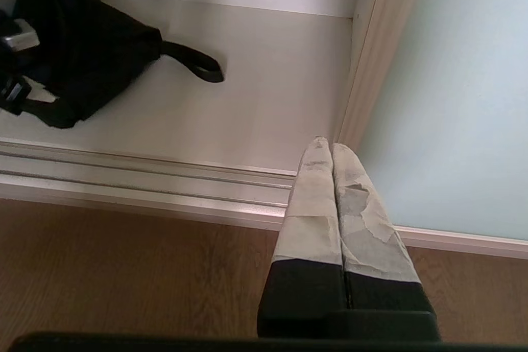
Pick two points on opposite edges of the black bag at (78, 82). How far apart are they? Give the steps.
Real span: about 29.2 cm
Edges: (56, 128), (115, 8)
Span in pixels = sqrt((115 - 56)^2 + (128 - 8)^2) = 134 px
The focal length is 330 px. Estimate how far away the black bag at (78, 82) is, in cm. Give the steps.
Distance = focal length * real span / span in pixels = 330 * 29.2 / 134 = 71.9 cm
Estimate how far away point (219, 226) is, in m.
0.701
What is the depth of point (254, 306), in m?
0.638
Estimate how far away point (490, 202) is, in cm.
47.6
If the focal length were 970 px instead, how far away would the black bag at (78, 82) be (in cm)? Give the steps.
Distance = focal length * real span / span in pixels = 970 * 29.2 / 134 = 211.4 cm
